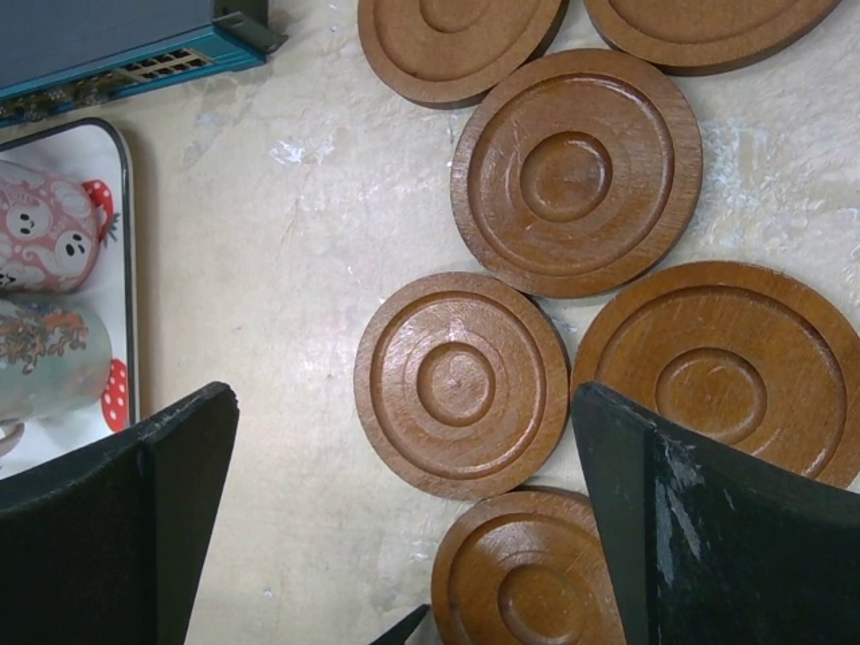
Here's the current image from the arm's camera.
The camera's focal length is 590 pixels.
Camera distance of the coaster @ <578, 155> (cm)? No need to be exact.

26

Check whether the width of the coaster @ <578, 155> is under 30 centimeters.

Yes.

